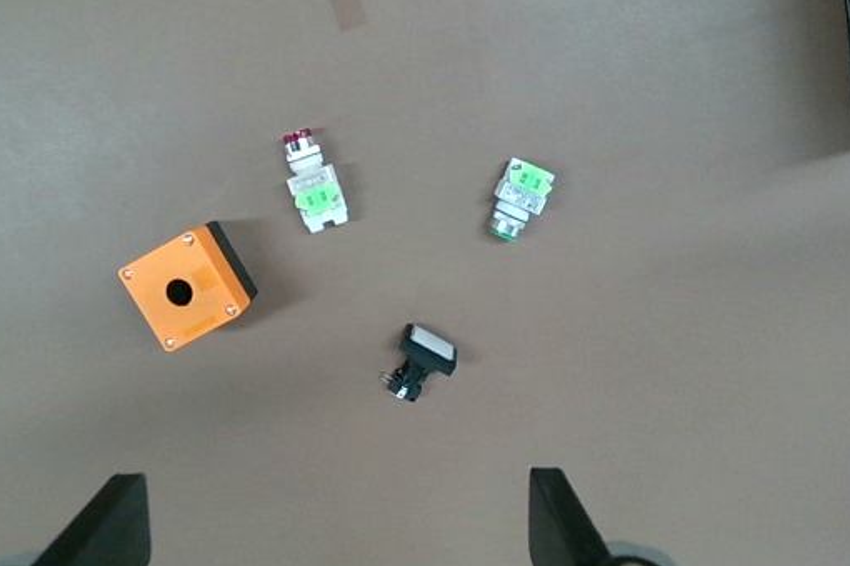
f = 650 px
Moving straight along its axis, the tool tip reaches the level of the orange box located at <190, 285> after 340 mm.
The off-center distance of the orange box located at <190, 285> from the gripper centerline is 141 mm left.
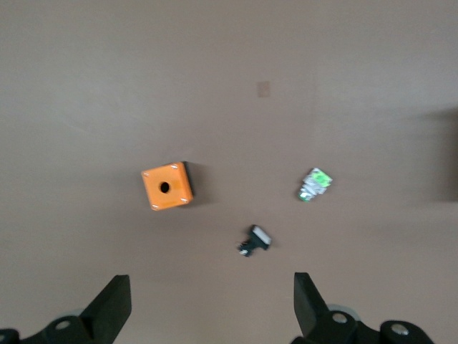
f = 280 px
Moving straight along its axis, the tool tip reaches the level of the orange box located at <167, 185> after 364 mm.
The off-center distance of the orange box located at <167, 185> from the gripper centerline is 111 mm left.
